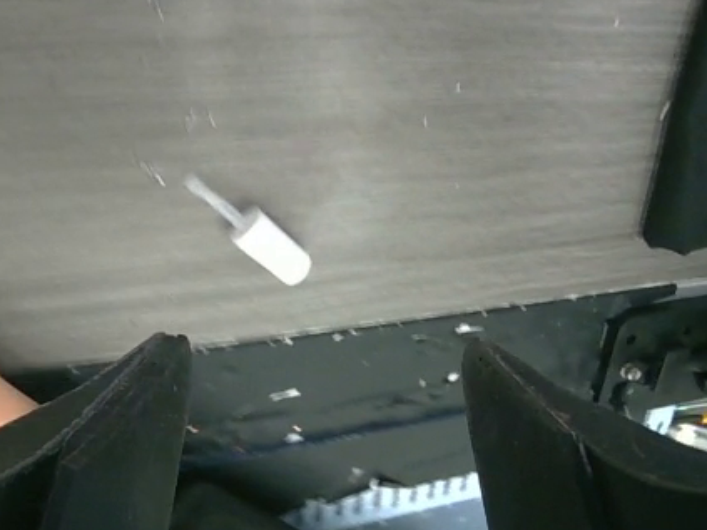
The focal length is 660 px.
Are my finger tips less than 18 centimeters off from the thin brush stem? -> Yes.
